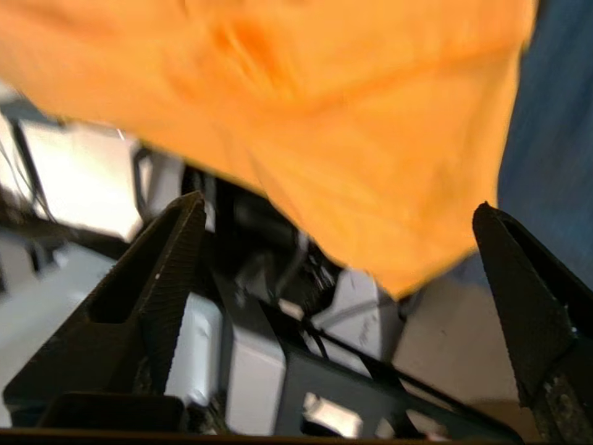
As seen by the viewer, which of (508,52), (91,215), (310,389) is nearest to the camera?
(508,52)

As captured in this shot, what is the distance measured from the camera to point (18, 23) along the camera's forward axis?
24.5 centimetres

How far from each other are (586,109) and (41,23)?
11.37 inches

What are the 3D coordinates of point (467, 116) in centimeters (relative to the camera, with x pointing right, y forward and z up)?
(7.0, 16.3, 4.4)

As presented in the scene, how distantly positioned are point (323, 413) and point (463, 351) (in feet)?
2.434

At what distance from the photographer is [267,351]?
35.5cm

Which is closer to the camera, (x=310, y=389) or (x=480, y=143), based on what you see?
(x=480, y=143)

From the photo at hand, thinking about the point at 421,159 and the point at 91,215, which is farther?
the point at 91,215

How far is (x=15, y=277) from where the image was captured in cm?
46.1

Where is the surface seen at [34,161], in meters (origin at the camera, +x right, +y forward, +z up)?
(-0.851, 1.305, 0.197)

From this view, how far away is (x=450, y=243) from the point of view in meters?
0.188

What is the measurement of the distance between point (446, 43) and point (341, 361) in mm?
275

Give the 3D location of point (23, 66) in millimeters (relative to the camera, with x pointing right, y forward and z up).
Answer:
(-191, 281, 109)

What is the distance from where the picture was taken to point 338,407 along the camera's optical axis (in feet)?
1.135

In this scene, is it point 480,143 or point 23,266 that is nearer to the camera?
point 480,143

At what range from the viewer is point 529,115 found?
161 millimetres

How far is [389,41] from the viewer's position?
0.525 feet

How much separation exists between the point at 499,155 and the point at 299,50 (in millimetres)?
95

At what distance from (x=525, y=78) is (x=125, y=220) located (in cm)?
126.9

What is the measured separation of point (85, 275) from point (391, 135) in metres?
0.351

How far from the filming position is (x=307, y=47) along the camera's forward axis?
6.70 inches

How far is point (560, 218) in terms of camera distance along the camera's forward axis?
0.183 meters

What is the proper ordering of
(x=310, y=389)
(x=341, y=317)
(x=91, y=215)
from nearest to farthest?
(x=310, y=389), (x=341, y=317), (x=91, y=215)
